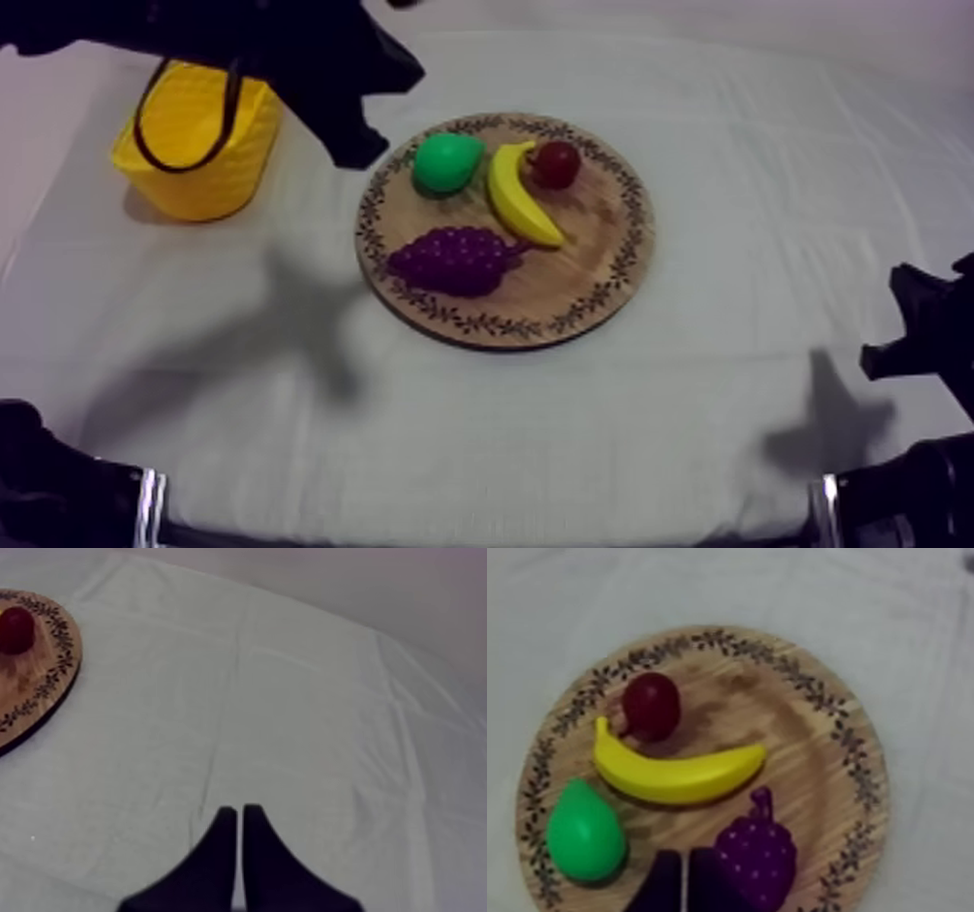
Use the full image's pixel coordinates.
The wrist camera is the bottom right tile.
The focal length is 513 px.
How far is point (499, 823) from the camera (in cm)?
48.2
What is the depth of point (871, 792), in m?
0.384
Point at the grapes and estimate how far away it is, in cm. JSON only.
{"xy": [756, 861], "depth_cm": 34.8}
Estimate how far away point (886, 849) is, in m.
0.376
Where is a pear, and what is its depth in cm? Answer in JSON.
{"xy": [585, 834], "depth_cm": 38.7}
